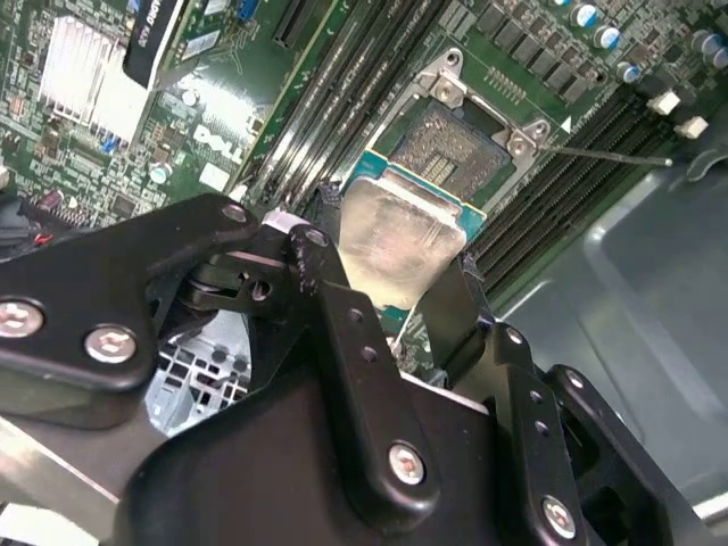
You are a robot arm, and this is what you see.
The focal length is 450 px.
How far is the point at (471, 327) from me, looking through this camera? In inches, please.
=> 5.0
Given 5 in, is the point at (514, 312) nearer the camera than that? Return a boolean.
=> False
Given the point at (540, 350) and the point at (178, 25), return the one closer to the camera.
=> point at (178, 25)
